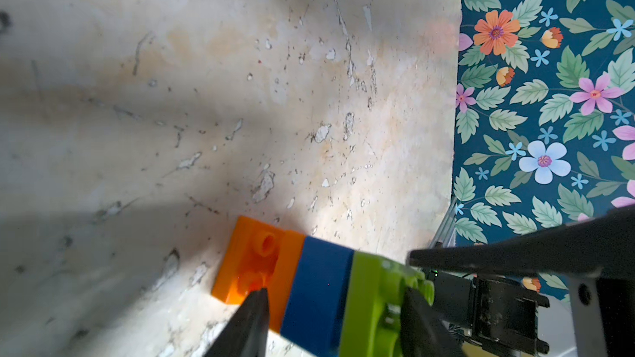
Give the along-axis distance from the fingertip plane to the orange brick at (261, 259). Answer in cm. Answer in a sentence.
The fingertips would come level with the orange brick at (261, 259) after a forward move of 2.1 cm.
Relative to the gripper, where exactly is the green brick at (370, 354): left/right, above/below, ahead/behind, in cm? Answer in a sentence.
From the current fingertip position, the green brick at (370, 354) is reached by moving 1.0 cm right, 0.4 cm down and 1.3 cm back.
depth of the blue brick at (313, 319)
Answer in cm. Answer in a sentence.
Looking through the camera, the blue brick at (313, 319) is about 9.4 cm away.
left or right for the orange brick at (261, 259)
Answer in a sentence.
With the gripper as reference, the orange brick at (261, 259) sits to the left.
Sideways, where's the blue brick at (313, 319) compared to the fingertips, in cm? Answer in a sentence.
Seen from the wrist camera, the blue brick at (313, 319) is offset from the fingertips by 0.8 cm left.
